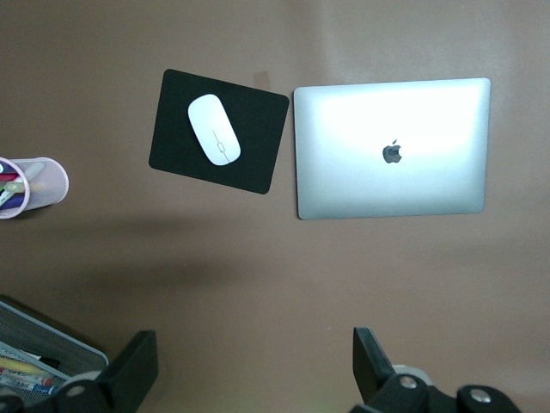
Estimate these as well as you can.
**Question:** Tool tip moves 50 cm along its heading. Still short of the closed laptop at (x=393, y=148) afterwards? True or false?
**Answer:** false

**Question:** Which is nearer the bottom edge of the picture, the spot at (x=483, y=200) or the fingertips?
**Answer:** the fingertips

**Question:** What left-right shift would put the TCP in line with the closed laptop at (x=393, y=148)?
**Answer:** right: 0.192 m

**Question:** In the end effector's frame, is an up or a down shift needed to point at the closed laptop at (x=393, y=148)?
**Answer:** up

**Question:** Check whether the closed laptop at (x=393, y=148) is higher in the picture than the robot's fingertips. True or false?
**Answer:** true

